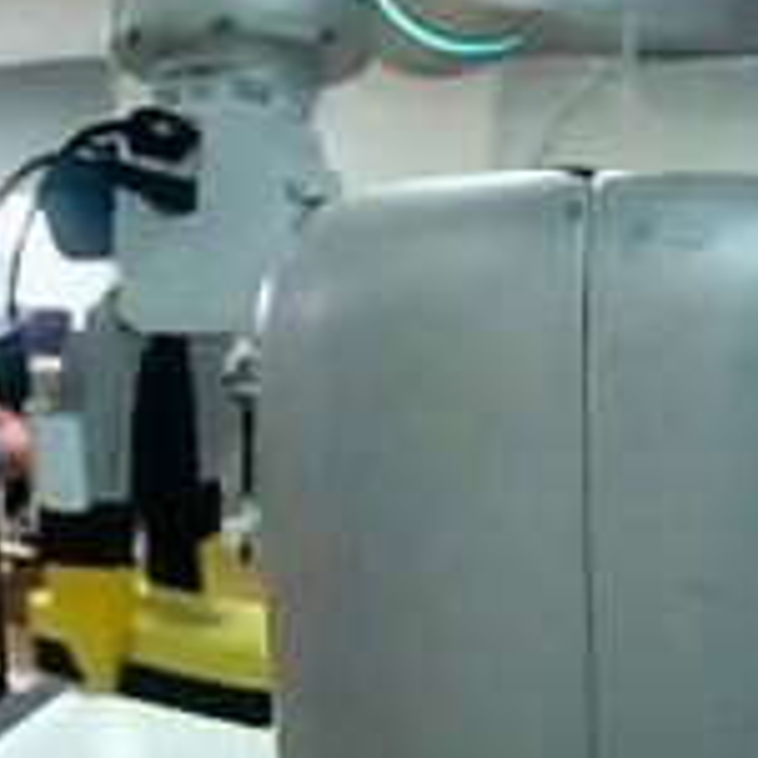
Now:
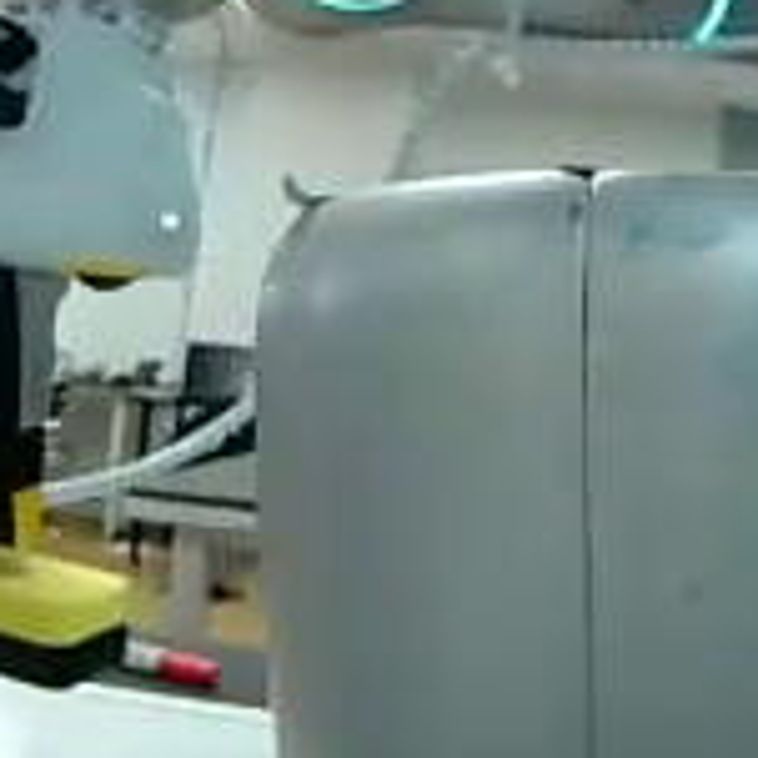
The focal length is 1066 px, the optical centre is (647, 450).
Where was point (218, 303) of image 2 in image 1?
hidden
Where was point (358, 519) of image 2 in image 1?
moved
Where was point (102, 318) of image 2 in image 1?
hidden
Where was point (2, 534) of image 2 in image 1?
[190, 583]
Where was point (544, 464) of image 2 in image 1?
moved
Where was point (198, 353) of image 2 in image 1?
hidden
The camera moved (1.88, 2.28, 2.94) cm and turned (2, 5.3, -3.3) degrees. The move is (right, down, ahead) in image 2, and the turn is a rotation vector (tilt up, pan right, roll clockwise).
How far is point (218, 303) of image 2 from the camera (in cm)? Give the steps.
In image 1: hidden, so can't triangulate
Estimated depth ≈ 459.3 cm
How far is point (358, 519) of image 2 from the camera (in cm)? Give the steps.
In image 1: it moved, so can't triangulate
Estimated depth ≈ 6.8 cm
